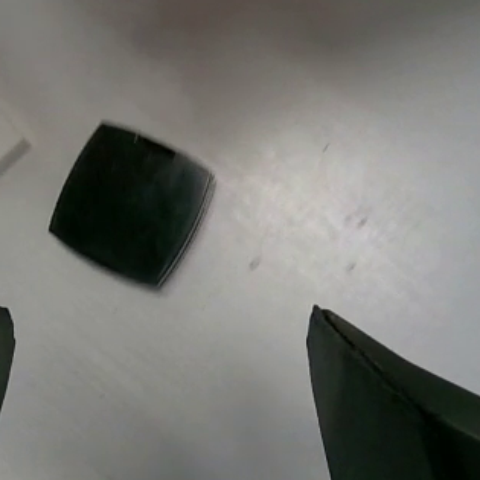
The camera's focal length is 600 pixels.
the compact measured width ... 6.9 cm.
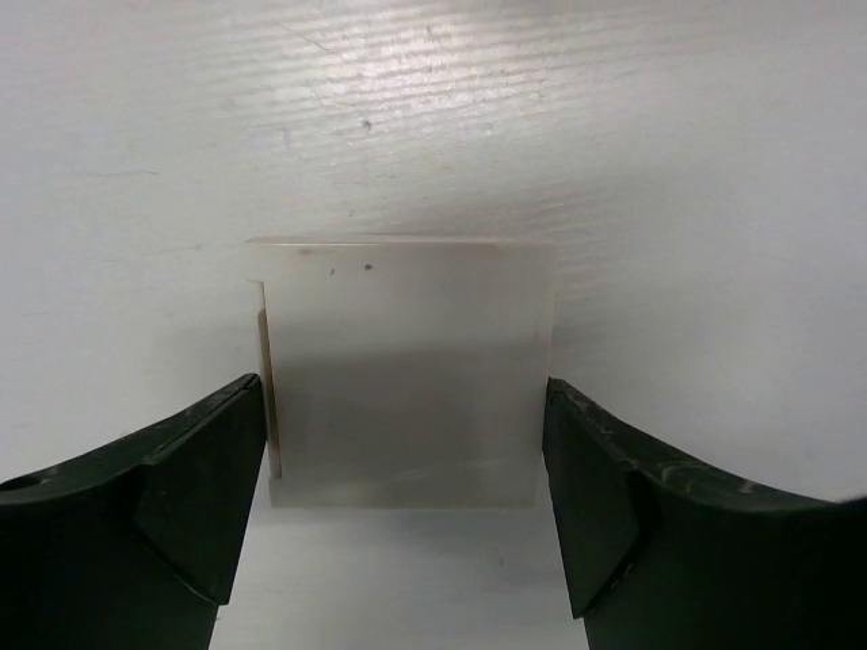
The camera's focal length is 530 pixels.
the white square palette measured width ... 7.4 cm.
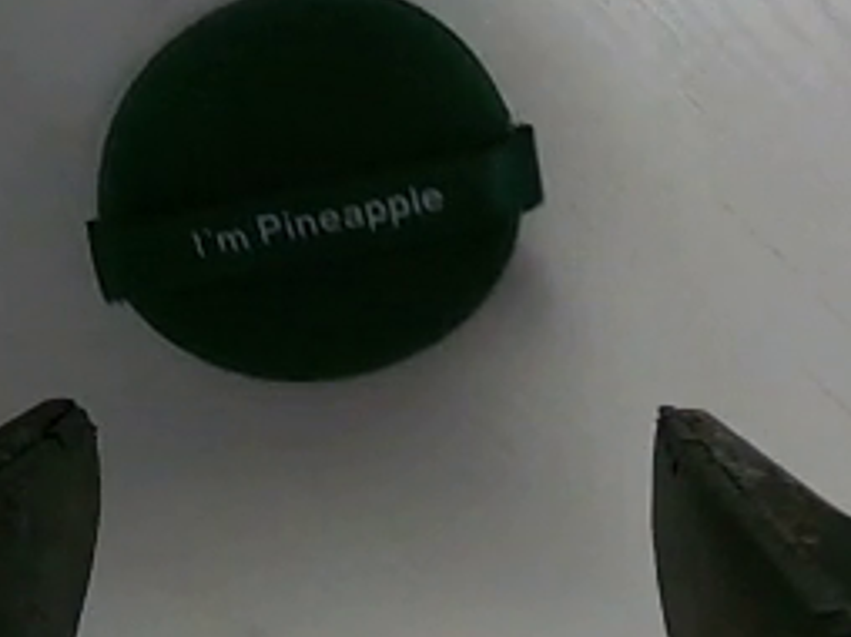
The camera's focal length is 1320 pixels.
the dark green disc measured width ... 5.1 cm.
